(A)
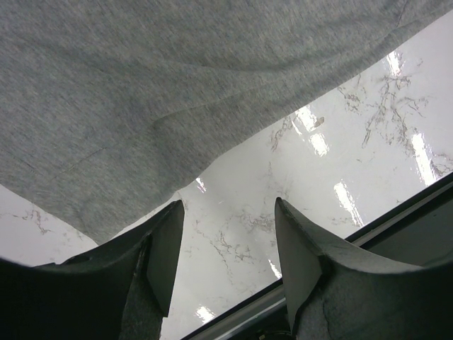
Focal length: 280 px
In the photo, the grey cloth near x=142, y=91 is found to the left of the gripper.
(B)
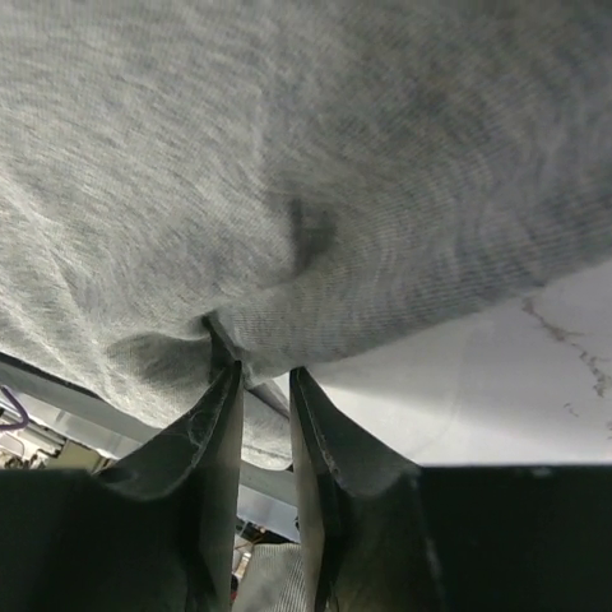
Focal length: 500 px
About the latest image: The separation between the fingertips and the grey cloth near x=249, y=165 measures 8 centimeters.
